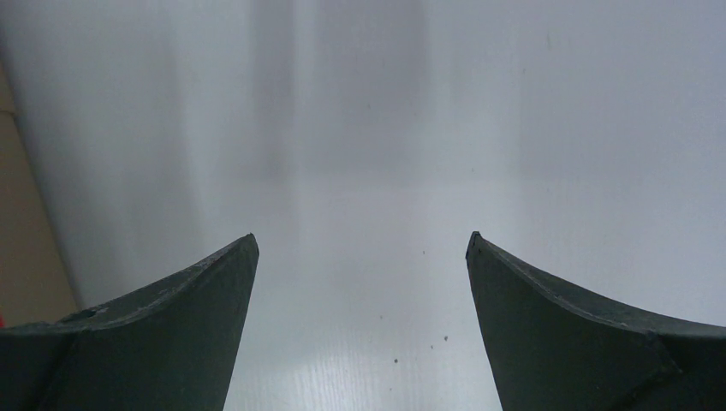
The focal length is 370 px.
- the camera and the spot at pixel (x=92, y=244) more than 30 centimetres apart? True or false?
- false
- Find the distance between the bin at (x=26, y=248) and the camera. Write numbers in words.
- eighteen centimetres
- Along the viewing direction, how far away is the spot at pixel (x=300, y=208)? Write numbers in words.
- twenty centimetres
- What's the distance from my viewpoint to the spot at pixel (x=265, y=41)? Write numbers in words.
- twenty centimetres
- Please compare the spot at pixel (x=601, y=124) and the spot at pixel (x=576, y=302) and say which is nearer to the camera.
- the spot at pixel (x=576, y=302)
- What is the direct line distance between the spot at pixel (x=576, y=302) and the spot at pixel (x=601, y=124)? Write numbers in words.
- sixteen centimetres
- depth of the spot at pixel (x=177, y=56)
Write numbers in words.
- twenty centimetres
